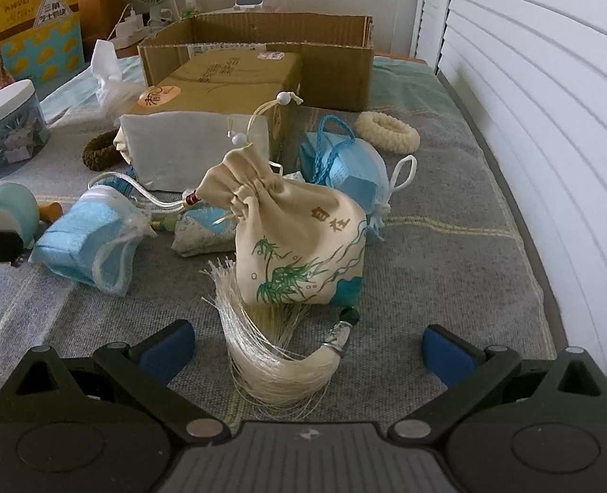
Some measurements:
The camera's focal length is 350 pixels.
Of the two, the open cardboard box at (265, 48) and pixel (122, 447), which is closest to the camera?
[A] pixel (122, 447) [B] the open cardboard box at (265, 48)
A
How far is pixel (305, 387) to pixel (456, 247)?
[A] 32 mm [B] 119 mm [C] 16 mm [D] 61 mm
B
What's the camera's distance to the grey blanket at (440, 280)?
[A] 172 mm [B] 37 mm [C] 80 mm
A
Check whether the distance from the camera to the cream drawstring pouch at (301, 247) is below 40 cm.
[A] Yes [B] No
A
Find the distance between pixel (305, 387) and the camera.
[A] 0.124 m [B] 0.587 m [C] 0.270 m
A
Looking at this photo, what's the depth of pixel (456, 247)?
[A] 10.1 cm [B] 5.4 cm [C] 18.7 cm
C
